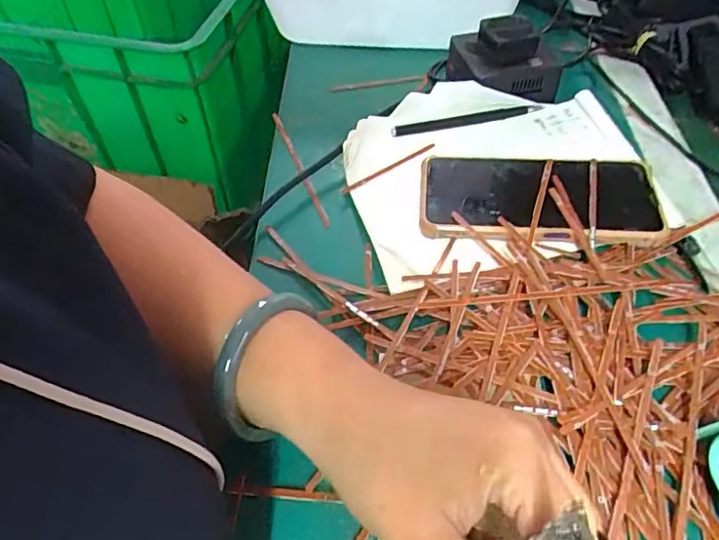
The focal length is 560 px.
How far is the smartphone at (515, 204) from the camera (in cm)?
38.8
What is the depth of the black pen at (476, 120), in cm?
45.1
